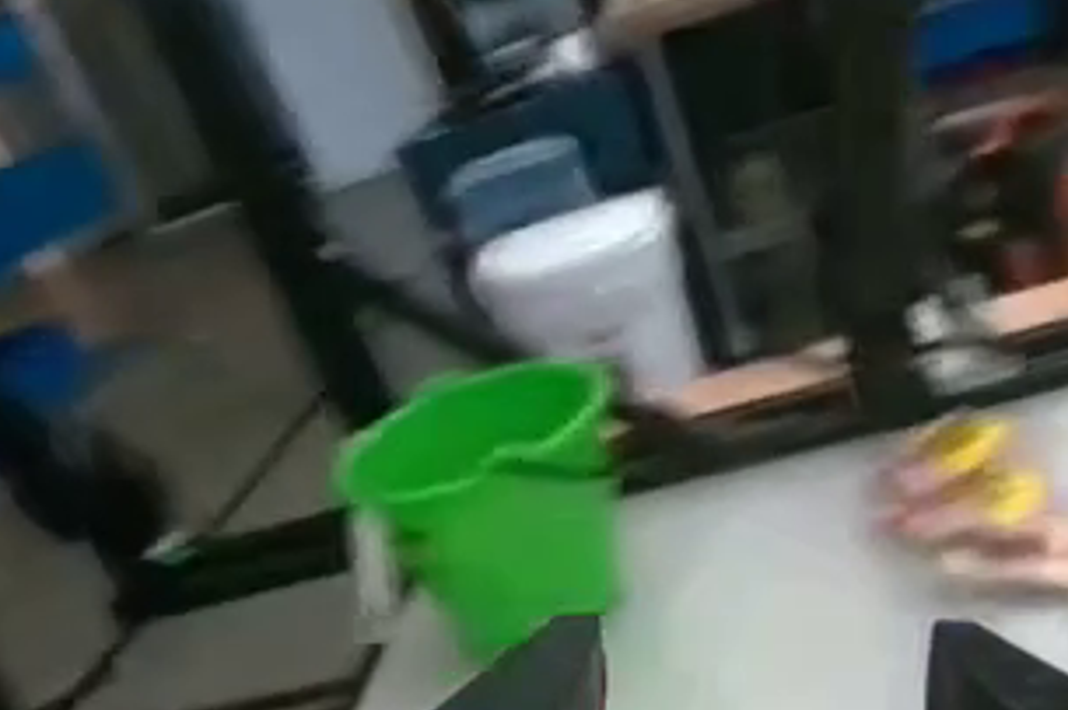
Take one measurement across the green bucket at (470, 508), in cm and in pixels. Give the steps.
True span: about 12.8 cm
Edge pixels: (395, 548), (608, 458)
Apparent span = sqrt((608 - 395)^2 + (548 - 458)^2) = 231 px
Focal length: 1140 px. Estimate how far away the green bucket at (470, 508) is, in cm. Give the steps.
Distance = focal length * true span / apparent span = 1140 * 12.8 / 231 = 63.2 cm
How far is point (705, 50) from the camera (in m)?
2.907
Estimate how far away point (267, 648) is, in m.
2.640
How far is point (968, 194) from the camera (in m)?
2.342
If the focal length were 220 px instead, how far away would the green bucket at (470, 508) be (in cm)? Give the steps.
Distance = focal length * true span / apparent span = 220 * 12.8 / 231 = 12.2 cm
